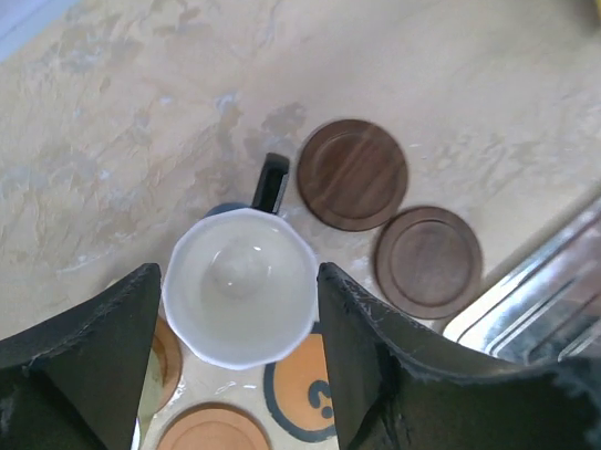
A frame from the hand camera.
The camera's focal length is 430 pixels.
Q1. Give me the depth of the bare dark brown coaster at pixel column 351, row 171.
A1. 34.6 centimeters

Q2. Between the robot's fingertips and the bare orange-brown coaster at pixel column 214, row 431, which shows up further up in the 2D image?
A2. the robot's fingertips

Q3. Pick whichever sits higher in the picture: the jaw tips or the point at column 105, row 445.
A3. the jaw tips

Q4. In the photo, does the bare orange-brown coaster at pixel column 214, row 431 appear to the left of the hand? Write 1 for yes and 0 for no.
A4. 1

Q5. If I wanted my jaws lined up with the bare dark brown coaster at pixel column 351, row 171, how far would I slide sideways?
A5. right: 8.1 centimeters

